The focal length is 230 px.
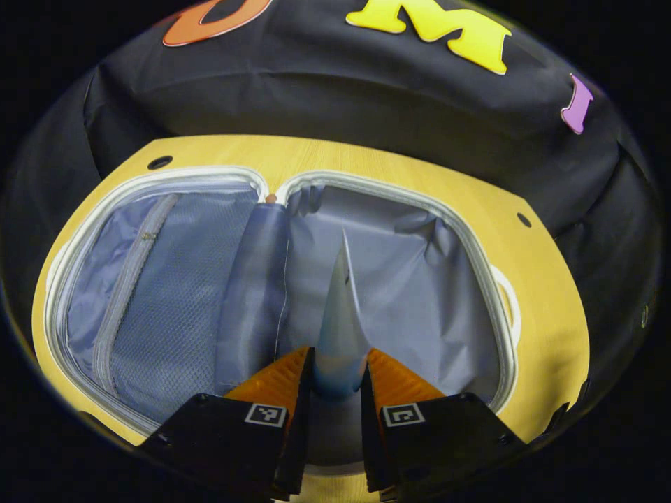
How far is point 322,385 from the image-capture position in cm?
10.6

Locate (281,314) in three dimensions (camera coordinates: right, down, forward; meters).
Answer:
(-0.036, 0.047, 0.140)

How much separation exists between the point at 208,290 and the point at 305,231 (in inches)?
4.82

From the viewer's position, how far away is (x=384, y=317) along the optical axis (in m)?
0.195

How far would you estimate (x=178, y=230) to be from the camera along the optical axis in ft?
0.535

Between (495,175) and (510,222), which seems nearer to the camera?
(510,222)

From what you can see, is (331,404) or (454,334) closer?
(331,404)

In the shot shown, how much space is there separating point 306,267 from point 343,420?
153 millimetres

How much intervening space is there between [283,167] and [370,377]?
346 mm

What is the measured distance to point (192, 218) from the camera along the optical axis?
0.173 metres

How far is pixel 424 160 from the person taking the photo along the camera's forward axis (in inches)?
17.82

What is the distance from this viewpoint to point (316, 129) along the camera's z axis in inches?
15.79

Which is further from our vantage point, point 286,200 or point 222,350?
point 286,200

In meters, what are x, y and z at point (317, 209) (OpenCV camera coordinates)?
(-0.020, -0.053, 0.245)

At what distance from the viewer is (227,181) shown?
0.191 meters

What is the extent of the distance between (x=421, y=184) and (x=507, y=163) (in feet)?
1.011

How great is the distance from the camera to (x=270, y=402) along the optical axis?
7.1 centimetres

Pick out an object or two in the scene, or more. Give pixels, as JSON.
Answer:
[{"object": "wooden table", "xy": [544, 279]}, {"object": "white suitcase", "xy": [139, 183]}, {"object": "flat silvery tube", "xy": [339, 318]}]
